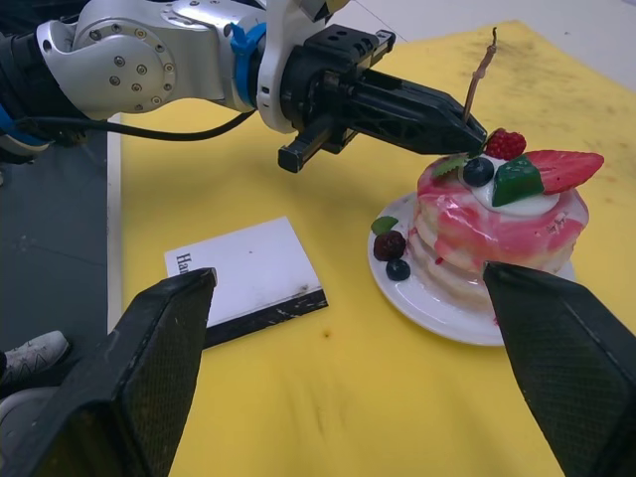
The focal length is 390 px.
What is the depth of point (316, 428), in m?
0.186
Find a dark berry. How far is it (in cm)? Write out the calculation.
Position in the image: (390, 243)
Edge pixels: (374, 245), (404, 245)
Span in pixels = 404 - 374 = 30 px
True span ~ 1.9 cm
Depth = focal length * true span / span in pixels = 390 * 1.9 / 30 = 24.7 cm
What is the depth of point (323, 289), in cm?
23.8
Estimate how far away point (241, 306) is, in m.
0.225
